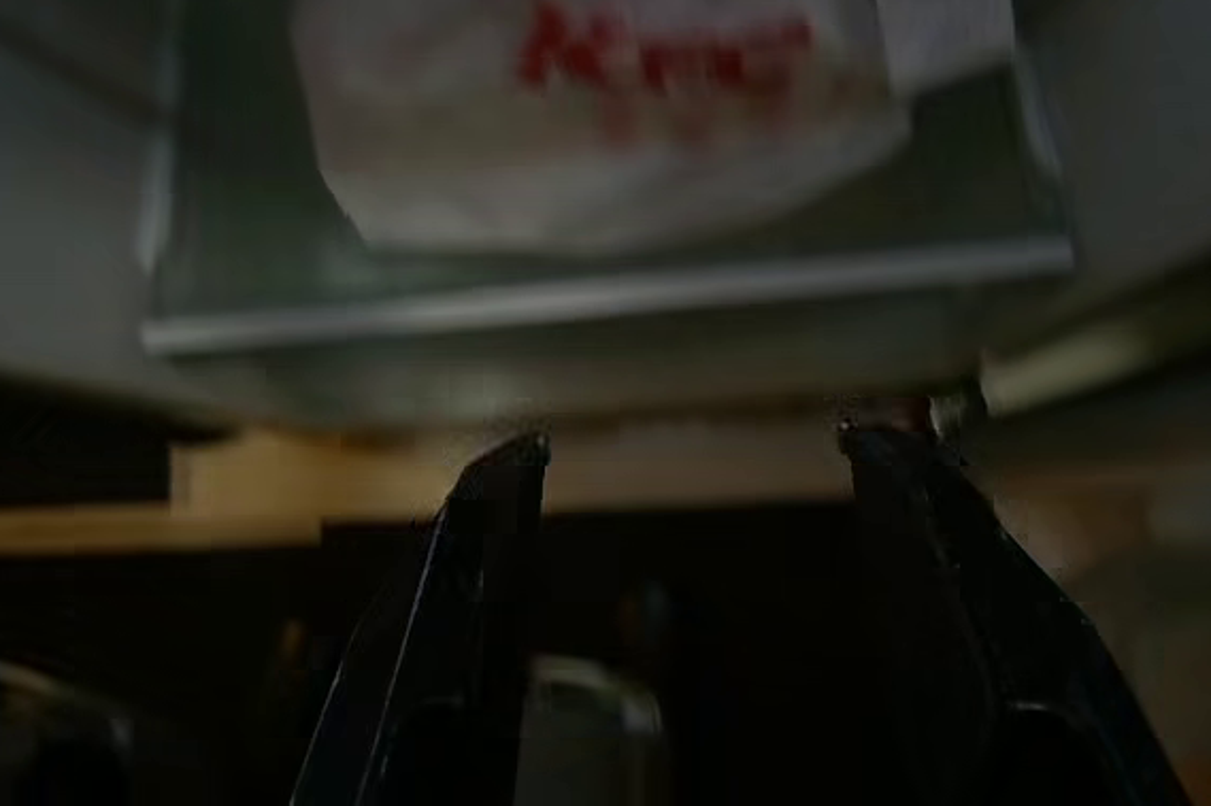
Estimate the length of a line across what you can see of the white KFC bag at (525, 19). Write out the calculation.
Actual size ≈ 19.1 cm
Edges: (294, 19), (880, 19)
Size in pixels = 880 - 294 = 586 px
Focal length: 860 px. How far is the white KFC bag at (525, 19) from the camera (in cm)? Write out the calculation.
Depth = focal length * actual size / size in pixels = 860 * 19.1 / 586 = 28.0 cm
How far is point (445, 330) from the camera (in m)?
0.356
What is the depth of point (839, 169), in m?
0.322
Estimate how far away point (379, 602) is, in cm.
8.0
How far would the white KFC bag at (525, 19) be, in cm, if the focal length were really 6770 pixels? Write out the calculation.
Depth = focal length * actual size / size in pixels = 6770 * 19.1 / 586 = 220.7 cm
